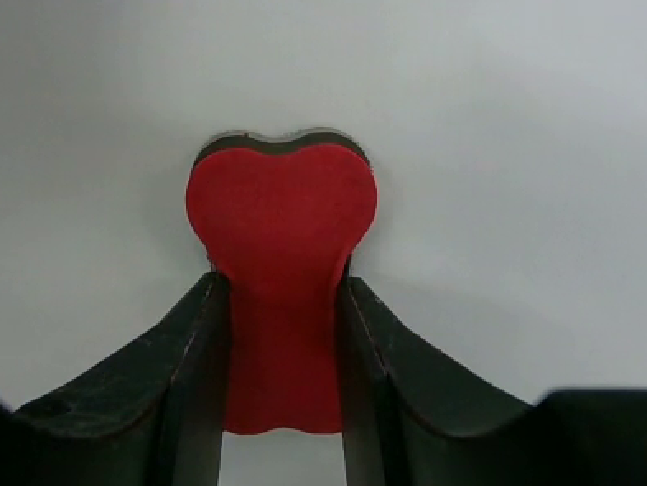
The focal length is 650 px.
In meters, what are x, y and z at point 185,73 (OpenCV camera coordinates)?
(-0.031, -0.038, 0.140)

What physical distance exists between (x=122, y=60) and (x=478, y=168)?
0.295ft

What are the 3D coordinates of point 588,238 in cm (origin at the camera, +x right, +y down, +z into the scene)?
(7.2, -0.2, 18.1)

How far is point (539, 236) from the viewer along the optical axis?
0.582ft

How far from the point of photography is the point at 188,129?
0.145 metres

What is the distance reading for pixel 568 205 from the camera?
0.576 feet

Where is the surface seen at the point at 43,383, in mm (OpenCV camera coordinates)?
(-71, 36, 163)

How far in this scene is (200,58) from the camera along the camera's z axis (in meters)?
0.139

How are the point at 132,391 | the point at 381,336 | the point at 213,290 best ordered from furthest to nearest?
the point at 213,290
the point at 381,336
the point at 132,391

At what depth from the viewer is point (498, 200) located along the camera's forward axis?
0.170m

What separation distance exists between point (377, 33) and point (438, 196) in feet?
0.146

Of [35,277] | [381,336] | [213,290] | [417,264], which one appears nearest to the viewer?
[381,336]

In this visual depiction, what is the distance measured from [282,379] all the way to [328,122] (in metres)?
0.060

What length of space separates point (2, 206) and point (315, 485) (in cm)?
11.9

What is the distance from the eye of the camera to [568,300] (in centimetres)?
18.9

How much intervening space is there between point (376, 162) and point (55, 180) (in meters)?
0.075

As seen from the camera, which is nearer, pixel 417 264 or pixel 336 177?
pixel 336 177

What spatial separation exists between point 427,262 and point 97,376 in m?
0.105

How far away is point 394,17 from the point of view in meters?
0.145

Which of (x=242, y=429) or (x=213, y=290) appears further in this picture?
(x=242, y=429)

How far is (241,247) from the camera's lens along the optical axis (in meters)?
0.134

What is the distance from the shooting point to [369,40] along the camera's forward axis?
0.146m

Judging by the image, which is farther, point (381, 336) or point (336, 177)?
point (336, 177)
